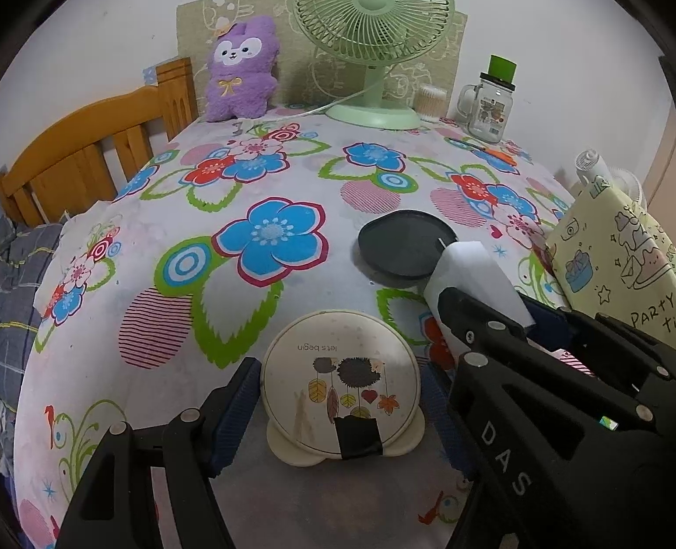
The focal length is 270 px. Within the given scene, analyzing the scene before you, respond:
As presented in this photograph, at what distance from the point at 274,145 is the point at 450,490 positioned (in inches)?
14.53

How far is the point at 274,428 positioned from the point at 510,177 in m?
0.41

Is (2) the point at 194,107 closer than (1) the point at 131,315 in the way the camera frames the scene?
No

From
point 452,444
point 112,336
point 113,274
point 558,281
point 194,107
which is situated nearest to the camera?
point 452,444

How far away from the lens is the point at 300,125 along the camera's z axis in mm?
367

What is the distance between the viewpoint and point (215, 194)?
22.7 cm

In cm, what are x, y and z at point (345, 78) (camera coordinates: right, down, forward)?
(1.4, -41.0, 45.3)

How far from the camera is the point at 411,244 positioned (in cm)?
16.9

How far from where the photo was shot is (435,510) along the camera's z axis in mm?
80

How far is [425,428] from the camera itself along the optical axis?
0.355 ft

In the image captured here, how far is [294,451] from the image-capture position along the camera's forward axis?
9.2cm

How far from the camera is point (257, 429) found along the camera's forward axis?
0.10 m

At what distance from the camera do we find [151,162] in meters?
0.29

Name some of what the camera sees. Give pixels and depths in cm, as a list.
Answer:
- round cream tin [341, 391]: 10.9 cm

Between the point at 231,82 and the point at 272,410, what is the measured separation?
488mm

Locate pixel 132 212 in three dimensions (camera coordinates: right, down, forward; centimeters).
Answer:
(-21.0, -6.8, 21.2)

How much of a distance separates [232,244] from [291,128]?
26.2 centimetres

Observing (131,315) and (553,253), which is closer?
(131,315)
